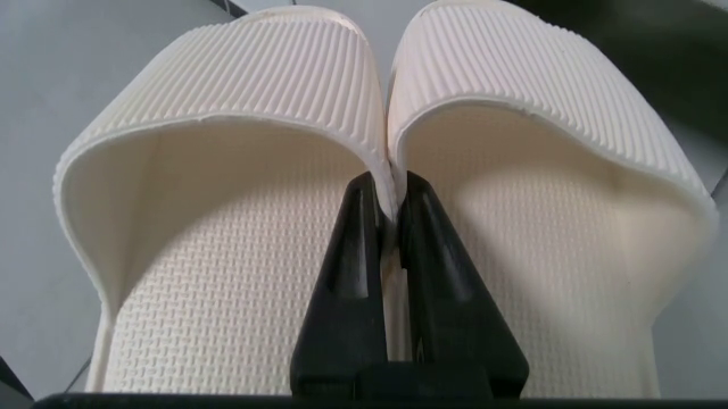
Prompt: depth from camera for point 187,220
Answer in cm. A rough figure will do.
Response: 19 cm

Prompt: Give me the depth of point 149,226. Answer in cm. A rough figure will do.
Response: 21 cm

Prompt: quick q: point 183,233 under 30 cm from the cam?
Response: yes

